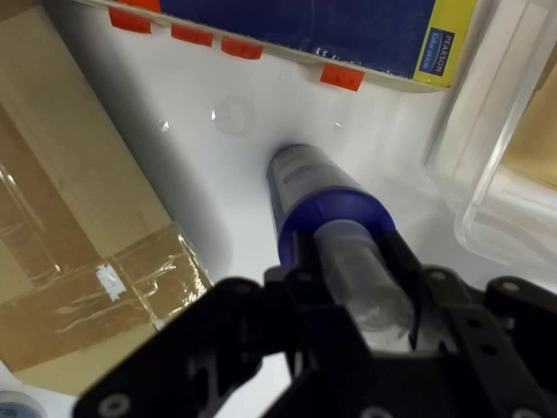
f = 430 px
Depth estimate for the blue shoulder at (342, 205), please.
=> 175 mm or so.
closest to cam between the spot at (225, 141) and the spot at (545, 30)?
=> The spot at (545, 30), it seems.
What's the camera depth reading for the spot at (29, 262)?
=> I'd estimate 255 mm.
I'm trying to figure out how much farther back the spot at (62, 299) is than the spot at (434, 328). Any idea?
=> Looks like 154 mm.
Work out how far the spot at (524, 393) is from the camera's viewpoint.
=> 75 mm or so.
